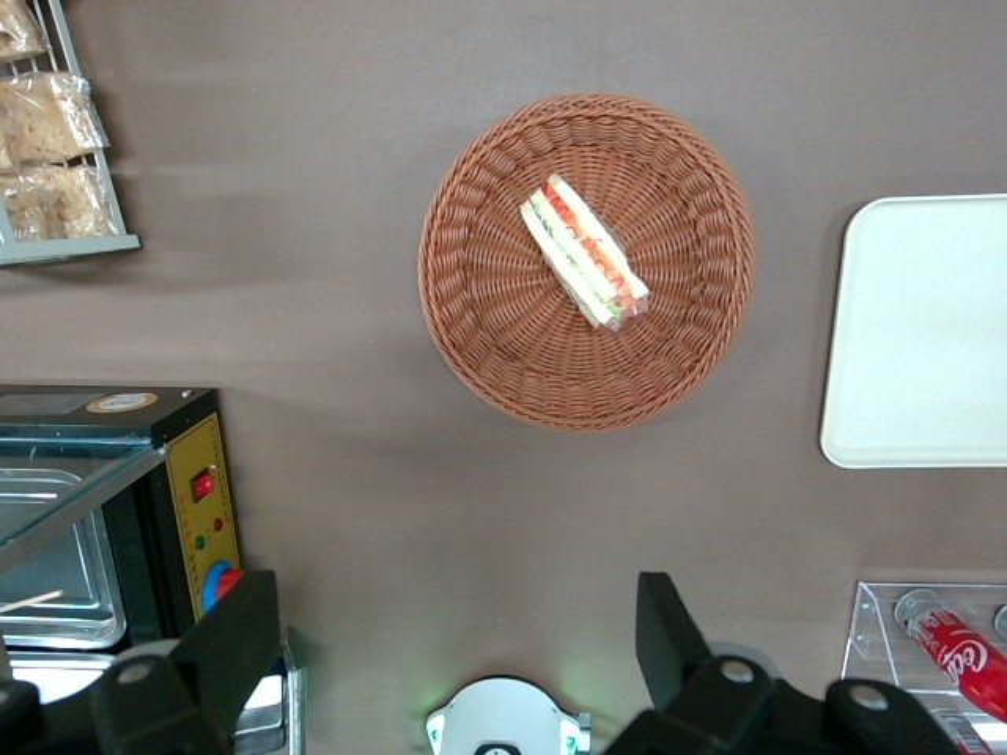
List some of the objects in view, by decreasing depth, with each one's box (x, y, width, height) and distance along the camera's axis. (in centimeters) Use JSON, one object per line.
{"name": "clear plastic tray", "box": [842, 582, 165, 171], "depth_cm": 68.9}
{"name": "clear plastic tray", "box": [0, 510, 126, 140], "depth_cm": 61.0}
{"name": "brown wicker basket", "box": [419, 94, 335, 337], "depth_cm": 59.4}
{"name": "white rectangular tray", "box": [821, 195, 186, 272], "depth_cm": 59.1}
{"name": "red soda bottle", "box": [894, 588, 113, 134], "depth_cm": 57.9}
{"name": "gray wire rack", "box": [0, 0, 140, 266], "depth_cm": 55.1}
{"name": "bagged bread", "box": [0, 165, 121, 76], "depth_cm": 54.9}
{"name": "black toaster oven", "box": [0, 385, 304, 368], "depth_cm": 54.7}
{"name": "bagged bread", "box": [0, 72, 107, 99], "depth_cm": 53.5}
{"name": "wrapped sandwich", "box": [521, 175, 129, 157], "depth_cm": 48.1}

